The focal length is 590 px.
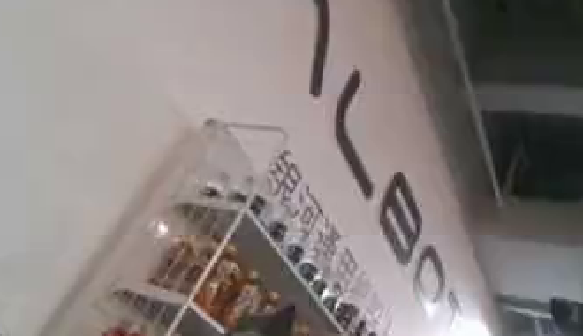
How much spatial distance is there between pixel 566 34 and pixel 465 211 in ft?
5.112

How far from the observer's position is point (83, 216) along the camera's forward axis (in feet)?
6.106

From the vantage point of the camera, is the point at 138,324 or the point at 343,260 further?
the point at 343,260

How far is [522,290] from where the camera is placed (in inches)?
200.01

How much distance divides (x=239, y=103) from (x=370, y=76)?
1.005m

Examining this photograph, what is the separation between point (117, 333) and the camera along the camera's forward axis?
1.824 m

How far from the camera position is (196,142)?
211.7cm

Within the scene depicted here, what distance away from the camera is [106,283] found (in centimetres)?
190.4

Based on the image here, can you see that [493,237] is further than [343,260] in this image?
Yes

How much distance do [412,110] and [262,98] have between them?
55.10 inches

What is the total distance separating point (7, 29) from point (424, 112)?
8.440 ft

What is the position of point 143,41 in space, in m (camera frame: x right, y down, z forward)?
(-0.448, -0.394, 1.946)

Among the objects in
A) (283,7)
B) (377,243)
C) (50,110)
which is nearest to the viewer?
(50,110)

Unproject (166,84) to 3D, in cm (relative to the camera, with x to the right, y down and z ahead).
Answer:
(-39.8, -27.6, 204.1)

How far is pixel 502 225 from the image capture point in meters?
4.541

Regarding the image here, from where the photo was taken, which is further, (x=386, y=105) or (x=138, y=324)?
(x=386, y=105)

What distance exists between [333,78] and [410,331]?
1979 millimetres

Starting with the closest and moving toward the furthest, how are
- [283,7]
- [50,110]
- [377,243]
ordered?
[50,110], [283,7], [377,243]

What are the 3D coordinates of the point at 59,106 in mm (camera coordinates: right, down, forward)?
(-627, -167, 1755)

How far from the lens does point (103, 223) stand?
6.273 feet

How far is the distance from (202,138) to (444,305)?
295.7 centimetres

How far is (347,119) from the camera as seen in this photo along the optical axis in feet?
9.625

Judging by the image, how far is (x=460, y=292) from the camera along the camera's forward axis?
15.182 feet
